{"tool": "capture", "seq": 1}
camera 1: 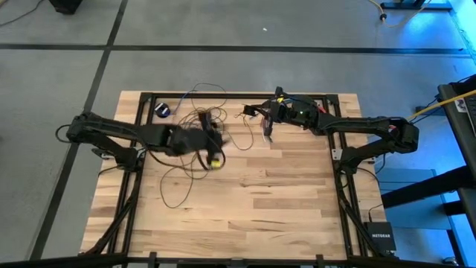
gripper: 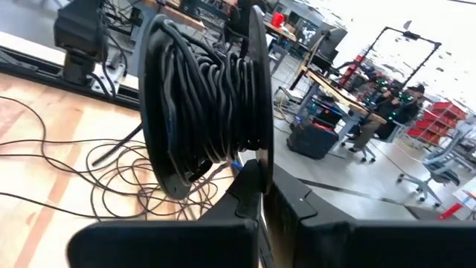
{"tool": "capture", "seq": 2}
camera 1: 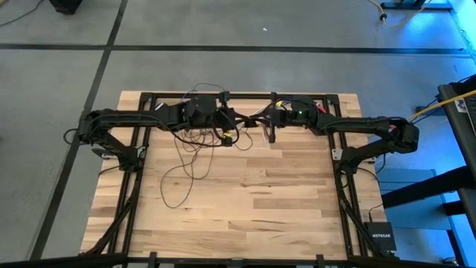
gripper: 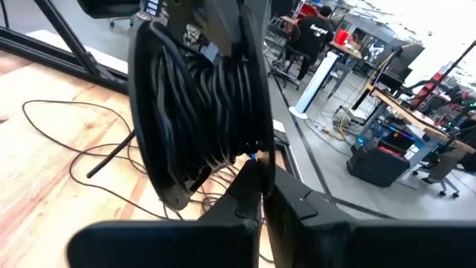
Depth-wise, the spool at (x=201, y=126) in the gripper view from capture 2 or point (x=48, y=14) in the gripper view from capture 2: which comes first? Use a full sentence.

Comparing the spool at (x=201, y=126) in the gripper view from capture 2 with point (x=48, y=14) in the gripper view from capture 2, the nearer to the camera is the spool at (x=201, y=126) in the gripper view from capture 2.

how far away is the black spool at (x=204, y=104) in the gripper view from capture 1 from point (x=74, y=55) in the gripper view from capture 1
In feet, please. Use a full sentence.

A string stretched from point (x=74, y=55) in the gripper view from capture 1 to the black spool at (x=204, y=104) in the gripper view from capture 1 would measure 1.7 feet.

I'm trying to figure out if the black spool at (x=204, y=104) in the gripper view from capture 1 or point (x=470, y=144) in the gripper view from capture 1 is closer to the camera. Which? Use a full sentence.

Of the two, the black spool at (x=204, y=104) in the gripper view from capture 1 and point (x=470, y=144) in the gripper view from capture 1, the one nearest the camera is the black spool at (x=204, y=104) in the gripper view from capture 1.

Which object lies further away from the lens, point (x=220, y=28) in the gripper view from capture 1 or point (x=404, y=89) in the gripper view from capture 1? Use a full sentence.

From the camera's viewpoint, the farther of point (x=220, y=28) in the gripper view from capture 1 and point (x=404, y=89) in the gripper view from capture 1 is point (x=220, y=28) in the gripper view from capture 1.

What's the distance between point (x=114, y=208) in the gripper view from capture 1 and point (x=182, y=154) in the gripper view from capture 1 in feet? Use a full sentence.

Measured in 3D, the distance from point (x=114, y=208) in the gripper view from capture 1 to point (x=182, y=154) in the gripper view from capture 1 is 1.0 feet.

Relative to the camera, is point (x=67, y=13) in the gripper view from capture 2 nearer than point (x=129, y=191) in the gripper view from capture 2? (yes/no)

no

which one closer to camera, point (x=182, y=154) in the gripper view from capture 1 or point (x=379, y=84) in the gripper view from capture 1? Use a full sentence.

Looking at point (x=182, y=154) in the gripper view from capture 1 and point (x=379, y=84) in the gripper view from capture 1, what sits nearer the lens is point (x=182, y=154) in the gripper view from capture 1.

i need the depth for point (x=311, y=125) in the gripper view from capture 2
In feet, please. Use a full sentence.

The estimated depth of point (x=311, y=125) in the gripper view from capture 2 from the camera is 10.5 feet.

